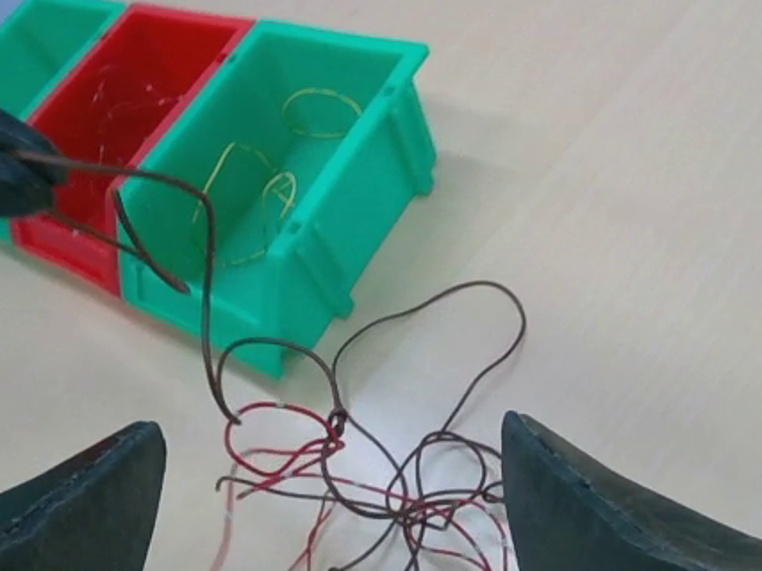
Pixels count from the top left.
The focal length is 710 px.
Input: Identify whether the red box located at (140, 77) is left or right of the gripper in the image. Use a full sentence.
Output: The lateral correction needed for the red box located at (140, 77) is to the left.
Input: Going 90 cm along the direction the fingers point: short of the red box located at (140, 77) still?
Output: No
